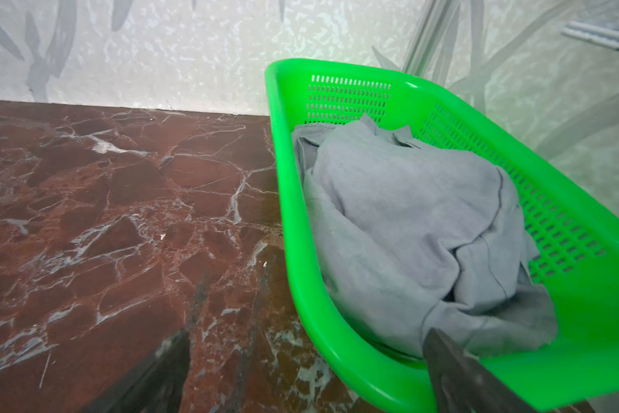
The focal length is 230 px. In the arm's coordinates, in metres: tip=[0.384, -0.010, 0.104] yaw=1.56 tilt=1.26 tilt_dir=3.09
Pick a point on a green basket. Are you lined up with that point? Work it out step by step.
Green basket: at (339, 342)
Spot straight below the gripper: (286, 389)
Error right in the picture ≈ 0.016 m
Error up in the picture ≈ 0.000 m
Picture right, in the arm's axes = (cos(yaw), sin(yaw)) = (cos(1.56), sin(1.56)) = (0.011, 1.000)
Picture up, in the arm's axes = (-sin(yaw), cos(yaw)) = (-1.000, 0.011)
Move = error right * picture right + error up * picture up = 0.016 * (0.011, 1.000) + 0.000 * (-1.000, 0.011) = (0.000, 0.016) m
Goal = tip + move = (0.384, -0.010) + (0.000, 0.016) = (0.384, 0.006) m
Length of the move = sqrt(0.000^2 + 0.016^2) = 0.016 m
Lined up (within 0.02 m)? 0.016 < 0.02, so yes
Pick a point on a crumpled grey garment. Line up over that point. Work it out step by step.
Crumpled grey garment: at (411, 219)
Spot straight below the gripper: (286, 389)
Error right in the picture ≈ 0.117 m
Error up in the picture ≈ 0.124 m
Picture right, in the arm's axes = (cos(yaw), sin(yaw)) = (cos(1.56), sin(1.56)) = (0.011, 1.000)
Picture up, in the arm's axes = (-sin(yaw), cos(yaw)) = (-1.000, 0.011)
Move = error right * picture right + error up * picture up = 0.117 * (0.011, 1.000) + 0.124 * (-1.000, 0.011) = (-0.123, 0.118) m
Goal = tip + move = (0.384, -0.010) + (-0.123, 0.118) = (0.261, 0.108) m
Length of the move = sqrt((-0.123)^2 + 0.118^2) = 0.170 m
Lined up already (within 0.02 m)? 0.170 >= 0.02, so no
